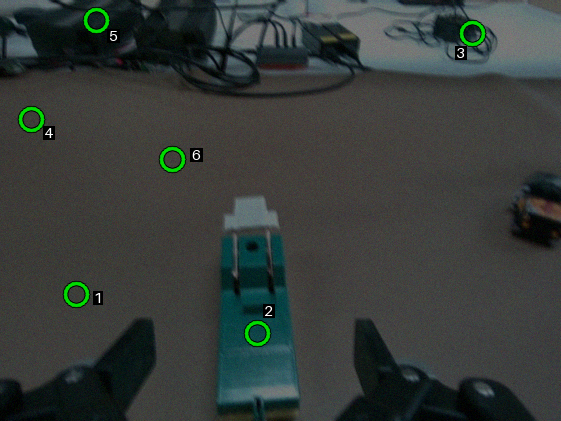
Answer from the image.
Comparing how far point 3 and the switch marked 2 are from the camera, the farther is point 3.
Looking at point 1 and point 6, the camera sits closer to point 1.
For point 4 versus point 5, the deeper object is point 5.
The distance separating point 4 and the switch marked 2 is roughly 432 mm.
